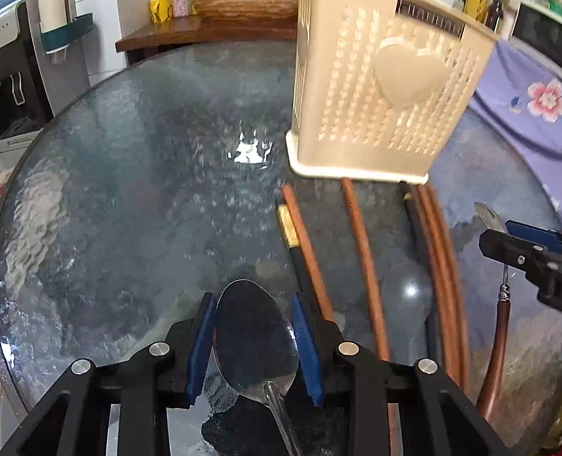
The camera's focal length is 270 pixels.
the spoon at pixel 253,340 depth from viewpoint (millimetres): 108
viewer distance to the spot at pixel 327,366 (millimetres): 73
real distance the spoon at pixel 253,340 to the spot at pixel 327,366 (millimetres): 45
camera-to-spot at pixel 403,94 distance (millimetres): 157
Euclidean the spot at pixel 394,255–the spot at pixel 31,227 (millimetres): 289
